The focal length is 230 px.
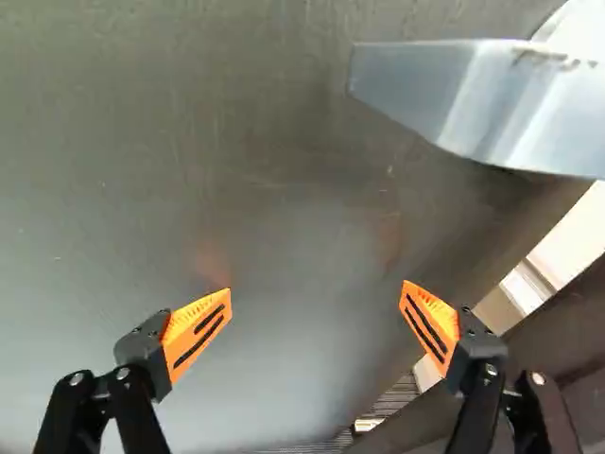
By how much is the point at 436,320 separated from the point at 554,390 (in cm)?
5.3

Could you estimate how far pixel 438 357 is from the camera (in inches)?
5.07

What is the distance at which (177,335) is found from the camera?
120 mm

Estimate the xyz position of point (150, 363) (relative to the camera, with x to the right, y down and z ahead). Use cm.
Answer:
(-7.4, 5.9, 10.4)

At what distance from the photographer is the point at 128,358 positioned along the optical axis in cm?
10.1

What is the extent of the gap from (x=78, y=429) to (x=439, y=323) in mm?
169

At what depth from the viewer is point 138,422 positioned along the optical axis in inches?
3.22

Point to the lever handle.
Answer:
(462, 99)

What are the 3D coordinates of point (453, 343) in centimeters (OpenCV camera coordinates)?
(7.4, 5.6, 11.5)

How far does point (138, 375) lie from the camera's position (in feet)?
0.322

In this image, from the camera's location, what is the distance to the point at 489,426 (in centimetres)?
8.1

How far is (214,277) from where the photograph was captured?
170mm

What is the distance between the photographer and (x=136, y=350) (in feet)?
0.348
